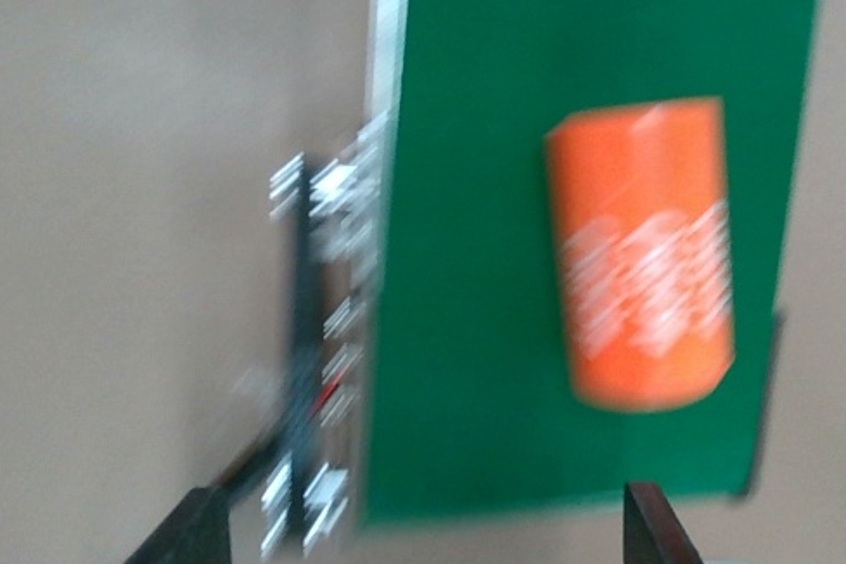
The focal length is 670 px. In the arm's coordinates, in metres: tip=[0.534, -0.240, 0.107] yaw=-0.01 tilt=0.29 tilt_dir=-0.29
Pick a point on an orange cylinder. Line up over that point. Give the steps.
Orange cylinder: at (637, 170)
Going straight down, the gripper lands at: (396, 420)
Offset right in the picture ~ 0.070 m
Offset up in the picture ~ 0.077 m
Picture right, in the arm's axes = (cos(yaw), sin(yaw)) = (cos(-0.01), sin(-0.01)) = (1.000, -0.010)
Picture up, in the arm's axes = (-sin(yaw), cos(yaw)) = (0.010, 1.000)
Move = offset right * picture right + offset up * picture up = 0.070 * (1.000, -0.010) + 0.077 * (0.010, 1.000) = (0.071, 0.076) m
New position = tip + move = (0.534, -0.240) + (0.071, 0.076) = (0.605, -0.164) m
Distance to move = sqrt(0.071**2 + 0.076**2) = 0.104 m
Lined up before moving (within 0.02 m)? 0.104 >= 0.02, so no
